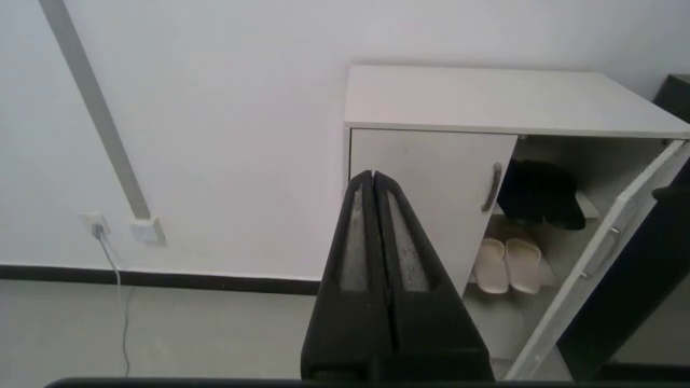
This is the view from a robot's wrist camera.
| nearest pick (point column 280, row 212, the cabinet at column 507, row 97) | The cabinet at column 507, row 97 |
| viewer distance to point column 667, row 135 | 47.8 cm |
| larger camera distance point column 565, row 58 or point column 190, row 181 | Point column 190, row 181 |
| point column 134, row 61 z distance from camera | 71.0 cm |
| point column 293, row 154 z-depth | 82.5 cm |
| point column 277, row 246 depth (from camera) | 101.6 cm |
| dist the cabinet at column 507, row 97 to point column 277, row 246 | 70.4 cm |
| point column 280, row 212 ↔ point column 293, row 154 distance | 18.7 cm |
